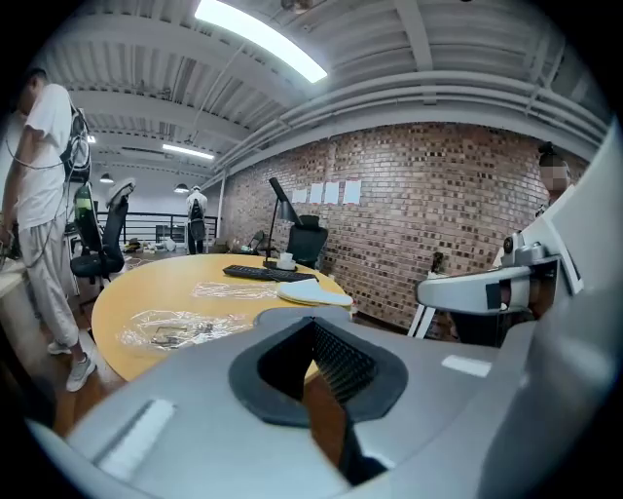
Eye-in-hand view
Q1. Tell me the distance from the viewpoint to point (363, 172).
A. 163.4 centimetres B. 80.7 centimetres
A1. A

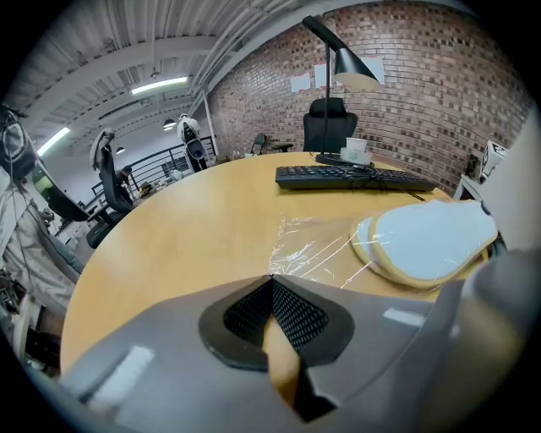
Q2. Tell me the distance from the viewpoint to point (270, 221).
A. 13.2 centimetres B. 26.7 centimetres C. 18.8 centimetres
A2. C

